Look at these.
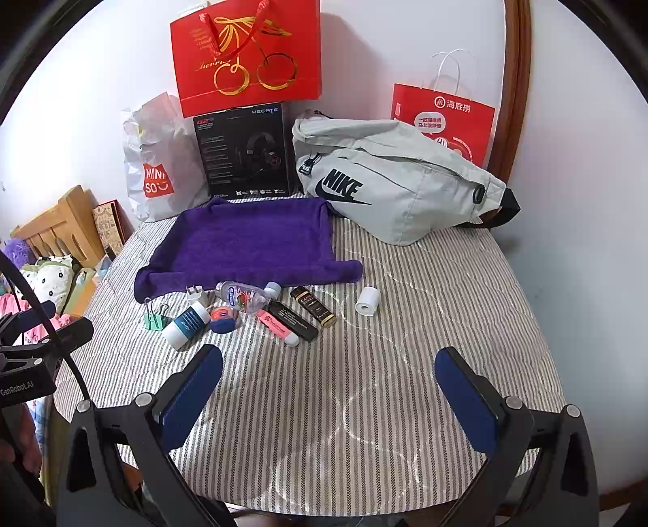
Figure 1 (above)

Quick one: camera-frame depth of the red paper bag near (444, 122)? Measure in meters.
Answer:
0.419 m
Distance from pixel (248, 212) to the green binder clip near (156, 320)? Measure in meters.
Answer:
0.295 m
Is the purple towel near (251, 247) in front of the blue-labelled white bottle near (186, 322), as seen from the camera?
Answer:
No
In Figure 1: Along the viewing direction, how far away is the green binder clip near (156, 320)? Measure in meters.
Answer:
0.323 m
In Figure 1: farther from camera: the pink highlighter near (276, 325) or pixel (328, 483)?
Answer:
The pink highlighter near (276, 325)
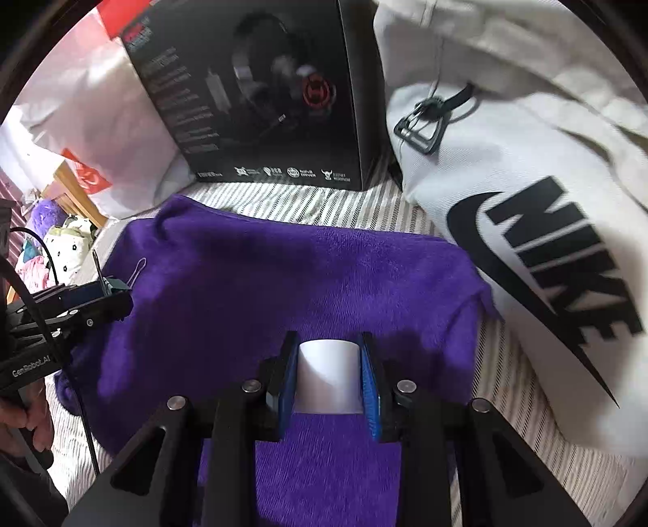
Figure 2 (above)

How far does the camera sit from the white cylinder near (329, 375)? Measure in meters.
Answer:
0.093 m
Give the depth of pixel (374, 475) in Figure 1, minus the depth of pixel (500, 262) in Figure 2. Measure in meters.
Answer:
0.095 m
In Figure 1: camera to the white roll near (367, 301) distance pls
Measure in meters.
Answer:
0.334 m
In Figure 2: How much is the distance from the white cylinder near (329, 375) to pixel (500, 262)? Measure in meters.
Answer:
0.100 m
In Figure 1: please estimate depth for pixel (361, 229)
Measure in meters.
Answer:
0.489 m
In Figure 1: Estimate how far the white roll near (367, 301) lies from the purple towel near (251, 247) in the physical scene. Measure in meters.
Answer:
0.243 m
